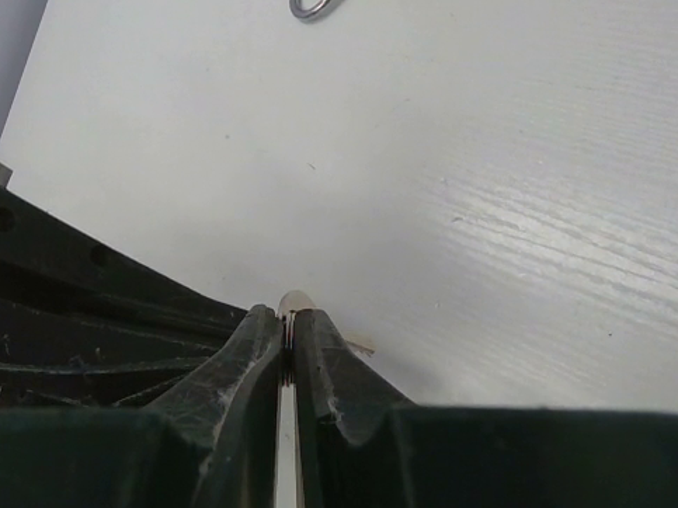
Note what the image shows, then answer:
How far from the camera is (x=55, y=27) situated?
24.40 inches

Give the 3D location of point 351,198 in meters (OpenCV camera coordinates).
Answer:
(0.007, -0.034, 0.337)

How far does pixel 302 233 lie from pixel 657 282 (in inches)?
7.71

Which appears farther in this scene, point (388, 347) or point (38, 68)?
point (38, 68)

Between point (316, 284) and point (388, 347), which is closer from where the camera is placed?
point (388, 347)

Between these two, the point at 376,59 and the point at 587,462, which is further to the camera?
the point at 376,59

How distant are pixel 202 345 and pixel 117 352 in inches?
1.08

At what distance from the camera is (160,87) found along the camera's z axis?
1.552 ft

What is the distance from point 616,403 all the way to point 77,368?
21.5 centimetres

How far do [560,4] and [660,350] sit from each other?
17.4 cm

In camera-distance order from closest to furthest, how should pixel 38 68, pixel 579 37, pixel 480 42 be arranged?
pixel 579 37
pixel 480 42
pixel 38 68

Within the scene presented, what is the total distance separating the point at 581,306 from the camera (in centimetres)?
25.6

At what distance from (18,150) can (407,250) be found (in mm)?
531

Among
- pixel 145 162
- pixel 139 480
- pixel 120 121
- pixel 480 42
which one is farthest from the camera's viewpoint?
pixel 120 121

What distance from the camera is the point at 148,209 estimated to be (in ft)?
1.488

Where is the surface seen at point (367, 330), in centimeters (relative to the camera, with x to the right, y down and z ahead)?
(1.6, 4.3, 31.6)

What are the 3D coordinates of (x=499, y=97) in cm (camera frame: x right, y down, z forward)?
(8.4, -8.2, 29.5)

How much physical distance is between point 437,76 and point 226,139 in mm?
170

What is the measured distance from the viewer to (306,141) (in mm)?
365

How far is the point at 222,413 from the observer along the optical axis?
7.4cm

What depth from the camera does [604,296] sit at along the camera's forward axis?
0.252 metres

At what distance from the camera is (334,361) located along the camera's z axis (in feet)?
0.325

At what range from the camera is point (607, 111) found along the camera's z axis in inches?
10.39
